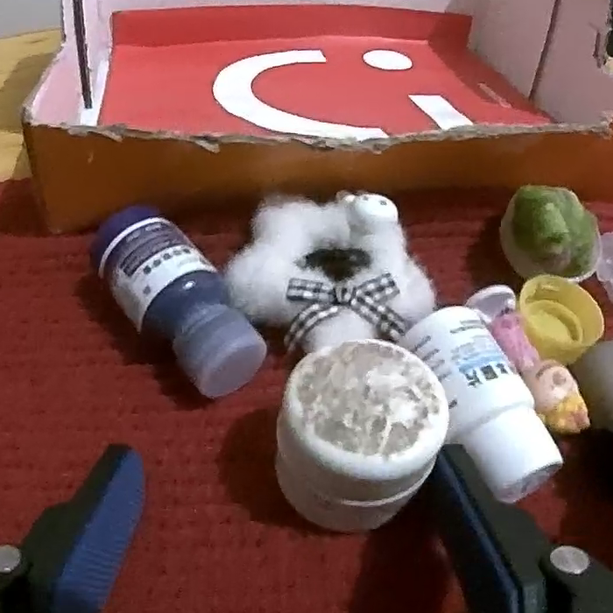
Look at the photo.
### Answer false or true: the white plush toy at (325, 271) is to the left of the purple bottle at (164, 283).
false

### Seen from in front of a backlit sign showing this photo, does the cap at (218, 346) appear to the right or left of the white plush toy?
left

### Sliding the camera sideways to get the purple bottle at (164, 283) out of the shot quickest, which way should it move, right or left?
right

